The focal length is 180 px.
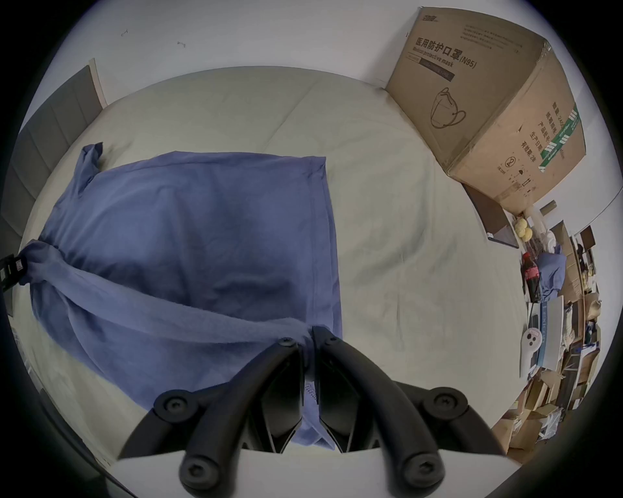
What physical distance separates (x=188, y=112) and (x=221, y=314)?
429mm

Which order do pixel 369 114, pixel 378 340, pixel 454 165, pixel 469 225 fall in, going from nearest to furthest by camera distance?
pixel 378 340 → pixel 469 225 → pixel 454 165 → pixel 369 114

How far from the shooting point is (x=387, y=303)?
0.188m

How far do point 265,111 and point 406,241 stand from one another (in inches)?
13.78

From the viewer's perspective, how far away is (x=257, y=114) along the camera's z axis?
284 mm

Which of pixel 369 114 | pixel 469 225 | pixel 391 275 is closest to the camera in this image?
pixel 391 275

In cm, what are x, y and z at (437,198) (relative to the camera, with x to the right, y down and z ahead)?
(23.6, -9.6, 28.6)

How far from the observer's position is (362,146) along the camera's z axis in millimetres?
294

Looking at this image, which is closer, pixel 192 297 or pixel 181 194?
pixel 192 297

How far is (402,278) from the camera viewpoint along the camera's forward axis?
0.669 ft

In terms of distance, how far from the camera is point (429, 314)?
19.3 cm

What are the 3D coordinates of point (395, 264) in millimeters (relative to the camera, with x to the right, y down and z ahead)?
(101, 18, 209)

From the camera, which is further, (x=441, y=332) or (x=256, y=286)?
(x=441, y=332)

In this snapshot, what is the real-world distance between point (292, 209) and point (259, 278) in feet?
0.280

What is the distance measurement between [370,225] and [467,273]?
0.196 m

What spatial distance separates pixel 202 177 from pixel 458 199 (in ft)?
1.527

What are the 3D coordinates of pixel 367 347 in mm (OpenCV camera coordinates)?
(57, 100, 167)

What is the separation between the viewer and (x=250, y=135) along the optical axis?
253mm

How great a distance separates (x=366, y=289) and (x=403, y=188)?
0.188 metres

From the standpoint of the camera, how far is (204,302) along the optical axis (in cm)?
14.6

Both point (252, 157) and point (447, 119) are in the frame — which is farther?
point (447, 119)

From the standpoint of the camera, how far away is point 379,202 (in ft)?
0.796

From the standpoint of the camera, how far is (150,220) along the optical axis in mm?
159
